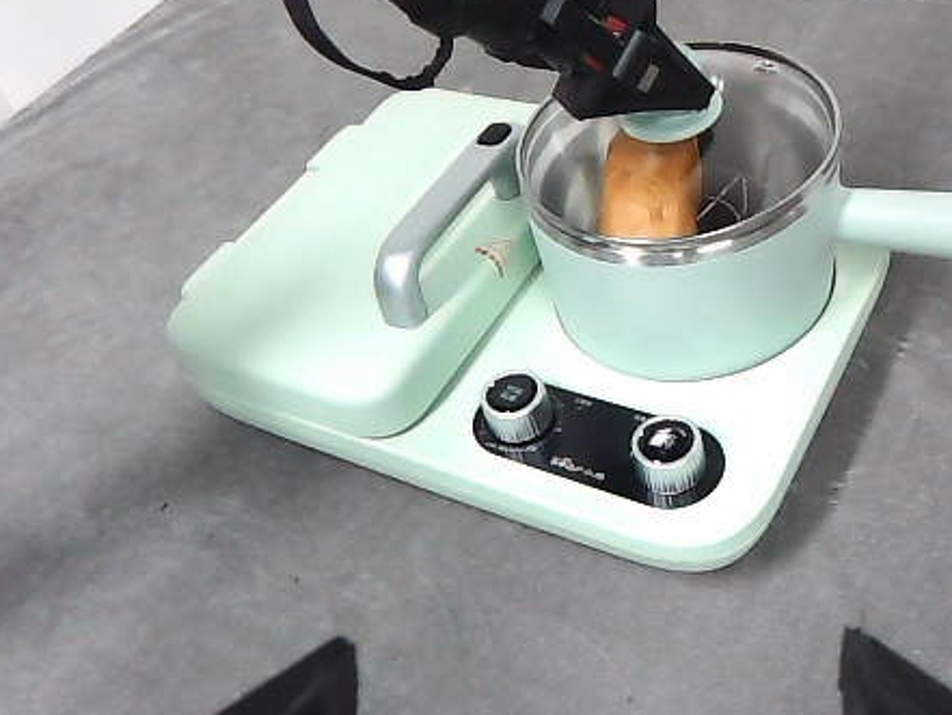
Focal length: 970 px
Along the line the hand is pointing, how far ahead of the fingertips does the orange-brown potato at pixel x=653, y=182 lie in cm?
Answer:
37.3 centimeters
Verify: TCP axis passes within 1.6 centimeters of the orange-brown potato at pixel x=653, y=182.
Answer:
no
